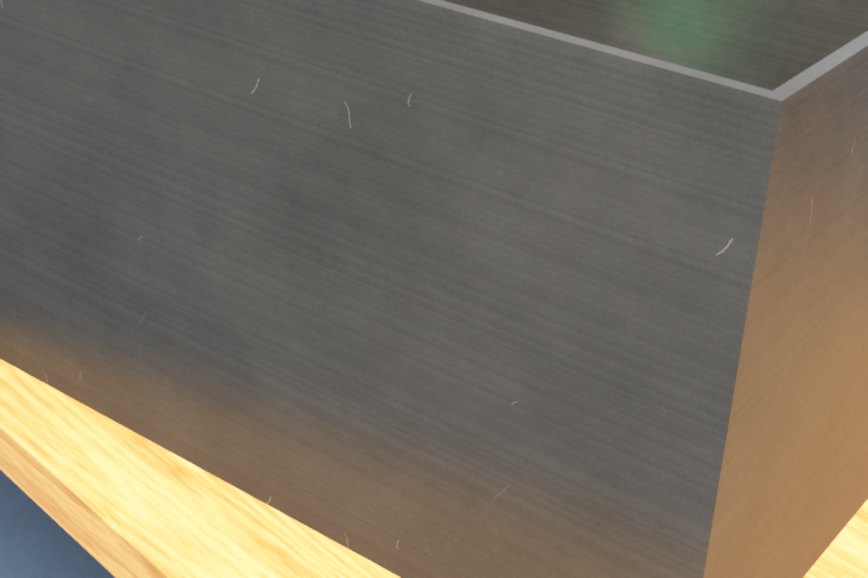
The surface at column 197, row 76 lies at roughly 0.489 metres from the camera.
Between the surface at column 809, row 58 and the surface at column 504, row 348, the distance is 0.297 metres.
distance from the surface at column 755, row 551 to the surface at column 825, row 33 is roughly 0.288 metres
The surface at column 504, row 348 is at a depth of 0.449 metres.
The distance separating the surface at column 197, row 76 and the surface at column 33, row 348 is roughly 0.191 metres.
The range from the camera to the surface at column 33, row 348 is 0.623 metres.
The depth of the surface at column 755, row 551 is 0.470 metres.
